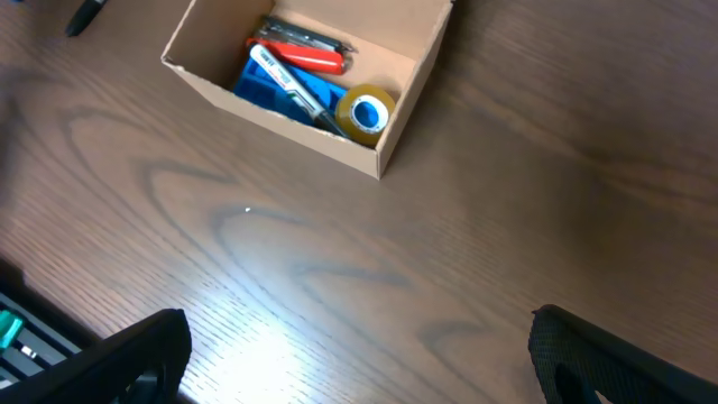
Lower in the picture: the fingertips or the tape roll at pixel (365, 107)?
The fingertips.
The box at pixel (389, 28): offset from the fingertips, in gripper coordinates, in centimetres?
right 3.0, up 7.7, forward 30.8
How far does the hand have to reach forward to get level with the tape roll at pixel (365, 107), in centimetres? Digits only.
27.0
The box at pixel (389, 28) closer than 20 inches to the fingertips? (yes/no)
Yes.
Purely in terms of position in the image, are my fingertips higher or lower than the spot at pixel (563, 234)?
Lower.
